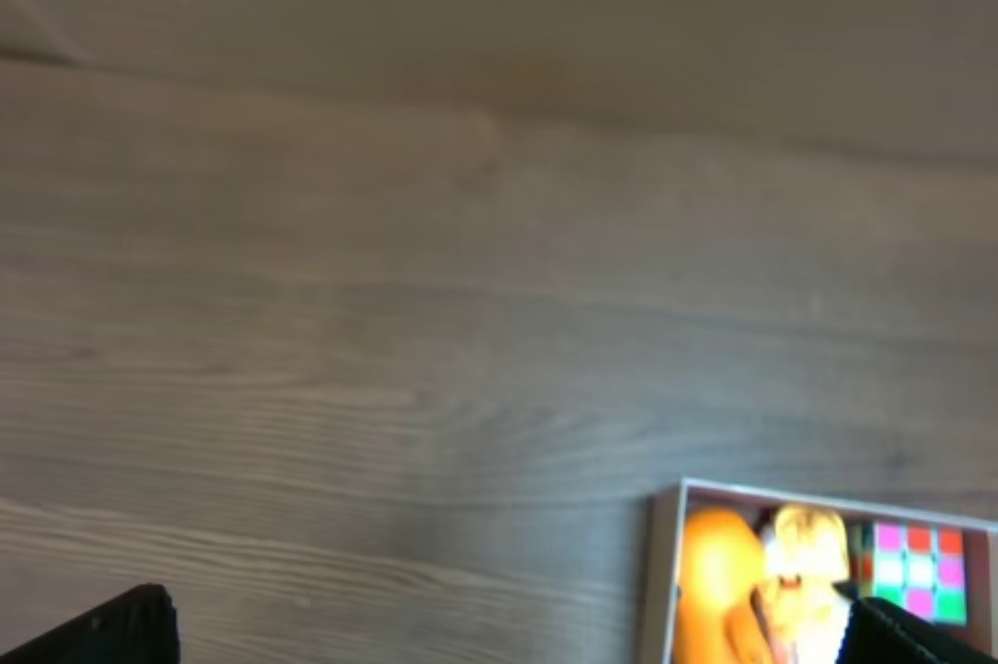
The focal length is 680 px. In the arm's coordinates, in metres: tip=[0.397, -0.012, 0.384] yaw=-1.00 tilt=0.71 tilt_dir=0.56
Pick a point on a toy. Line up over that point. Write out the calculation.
Toy: at (904, 556)
Going straight down, the gripper lands at: (505, 568)
Offset right in the image: about 0.251 m
Offset up in the image: about 0.009 m
Image right, in the arm's axes = (cos(yaw), sin(yaw)) = (cos(-1.00), sin(-1.00)) = (0.540, -0.841)
Image up, in the arm's axes = (-sin(yaw), cos(yaw)) = (0.841, 0.540)
Move = offset right * image right + offset up * image up = 0.251 * (0.540, -0.841) + 0.009 * (0.841, 0.540) = (0.143, -0.206) m
Target = tip + move = (0.397, -0.012) + (0.143, -0.206) = (0.540, -0.218) m
Length of the move = sqrt(0.143^2 + (-0.206)^2) = 0.251 m
Already lined up (within 0.02 m)? 0.251 >= 0.02, so no
